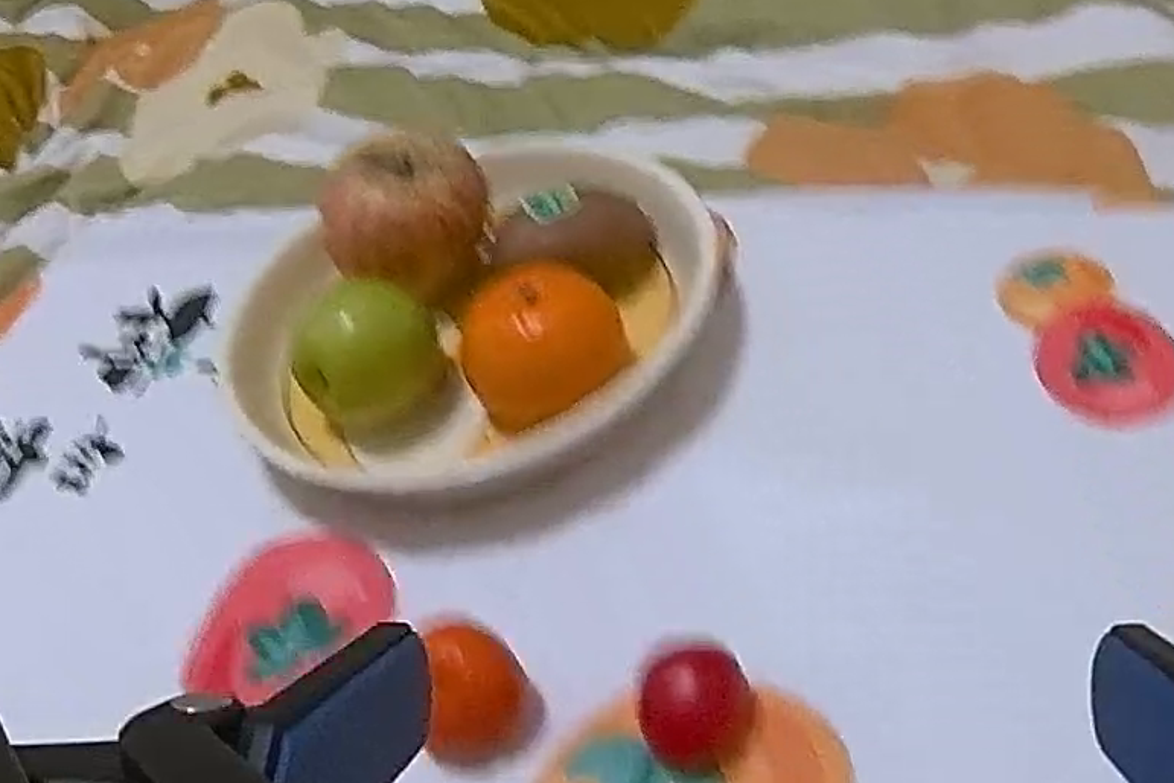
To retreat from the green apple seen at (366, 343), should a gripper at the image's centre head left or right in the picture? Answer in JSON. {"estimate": "right"}
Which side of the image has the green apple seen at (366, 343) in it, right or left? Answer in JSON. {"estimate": "left"}
